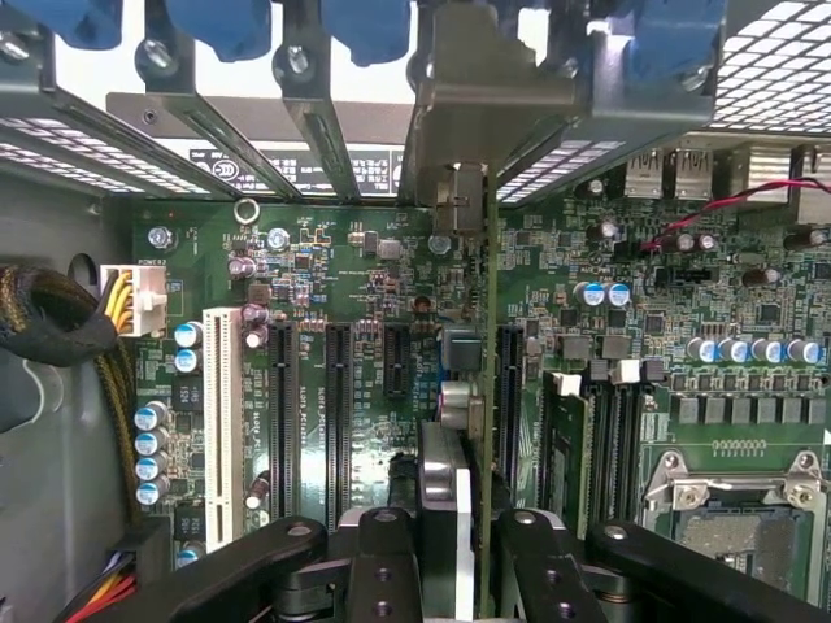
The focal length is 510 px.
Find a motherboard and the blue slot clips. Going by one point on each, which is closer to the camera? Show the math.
Motherboard: at (362, 279), depth ≈ 18.7 cm
Blue slot clips: at (234, 24), depth ≈ 6.6 cm
Comparison: 6.6 < 18.7
Closer to the camera: blue slot clips
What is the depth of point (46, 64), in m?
0.074
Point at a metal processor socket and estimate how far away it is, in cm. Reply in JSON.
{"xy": [734, 514], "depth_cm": 19.9}
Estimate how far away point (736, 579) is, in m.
0.083
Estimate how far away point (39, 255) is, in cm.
14.4
